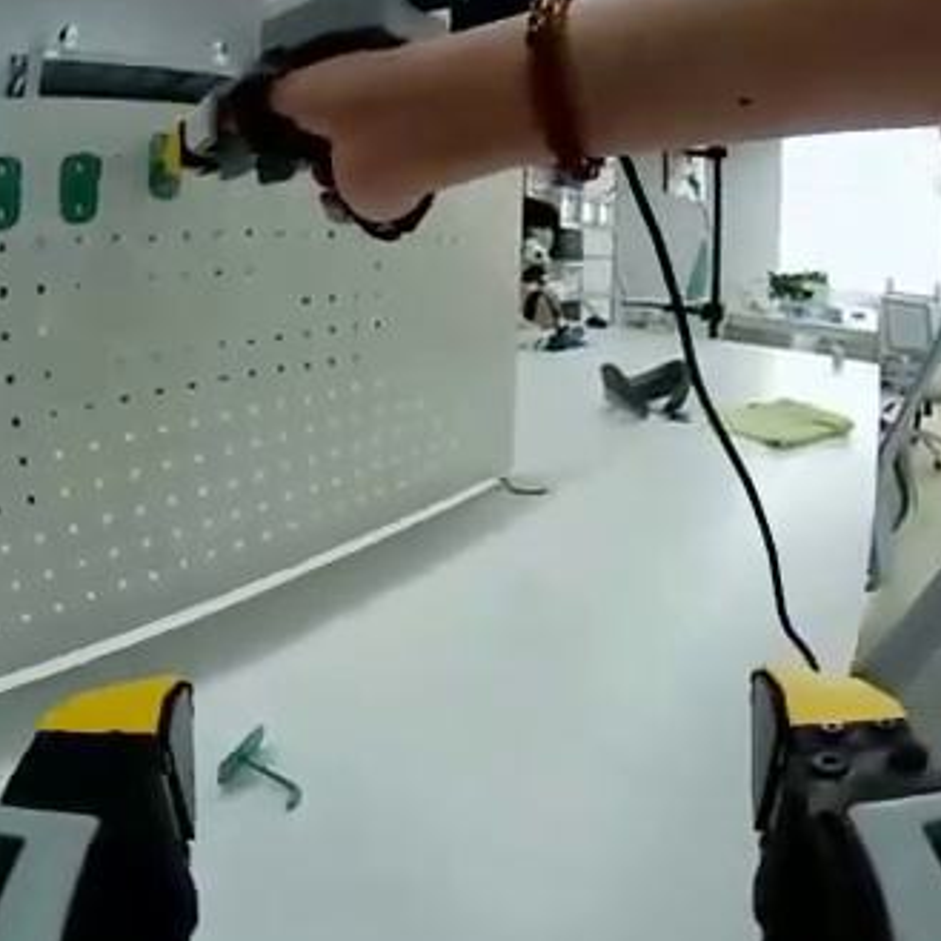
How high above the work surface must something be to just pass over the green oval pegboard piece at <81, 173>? Approximately 32.8 cm
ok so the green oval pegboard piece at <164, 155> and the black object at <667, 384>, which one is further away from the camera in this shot The black object
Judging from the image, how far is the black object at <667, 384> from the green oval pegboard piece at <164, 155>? Approximately 91.0 cm
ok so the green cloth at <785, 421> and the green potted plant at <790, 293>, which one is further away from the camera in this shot The green potted plant
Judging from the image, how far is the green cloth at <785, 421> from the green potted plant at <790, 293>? Approximately 325.6 cm
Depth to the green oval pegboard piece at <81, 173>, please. Approximately 29.6 cm
